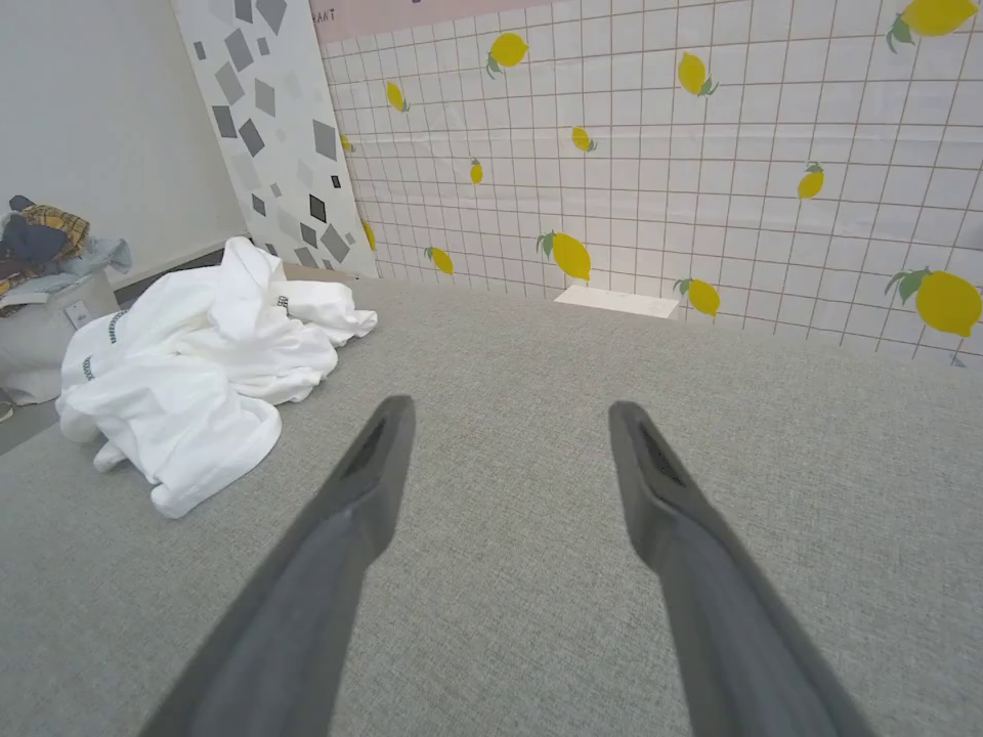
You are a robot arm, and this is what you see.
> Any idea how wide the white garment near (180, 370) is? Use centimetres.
17.5
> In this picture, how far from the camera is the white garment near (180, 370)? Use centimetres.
30.1
